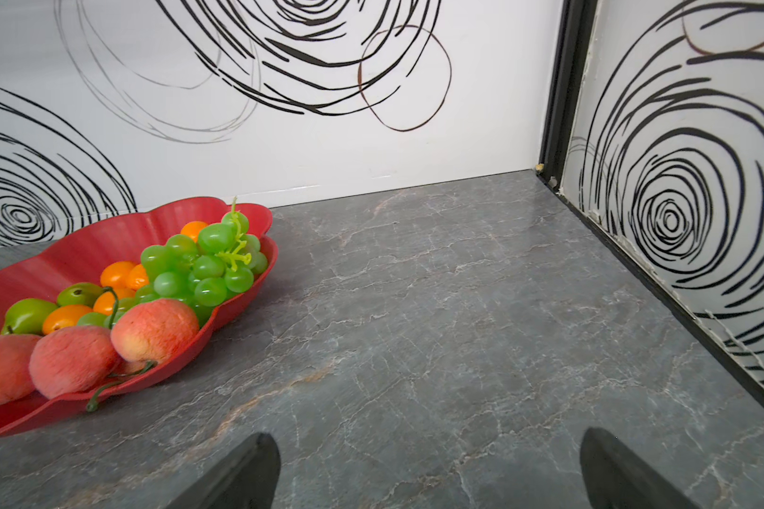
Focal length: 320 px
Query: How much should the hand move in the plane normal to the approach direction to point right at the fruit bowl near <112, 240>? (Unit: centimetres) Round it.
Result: 32 cm to the left, 4 cm down
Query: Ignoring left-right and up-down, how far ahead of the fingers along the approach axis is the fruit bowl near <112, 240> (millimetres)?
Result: 247 mm
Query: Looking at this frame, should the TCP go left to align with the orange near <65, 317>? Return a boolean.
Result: true
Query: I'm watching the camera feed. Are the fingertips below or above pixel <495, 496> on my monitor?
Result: above
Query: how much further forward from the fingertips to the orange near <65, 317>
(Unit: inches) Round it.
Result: 6 in
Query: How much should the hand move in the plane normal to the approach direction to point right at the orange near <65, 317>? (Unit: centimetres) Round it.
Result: 30 cm to the left, 7 cm down
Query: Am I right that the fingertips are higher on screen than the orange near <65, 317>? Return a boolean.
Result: false
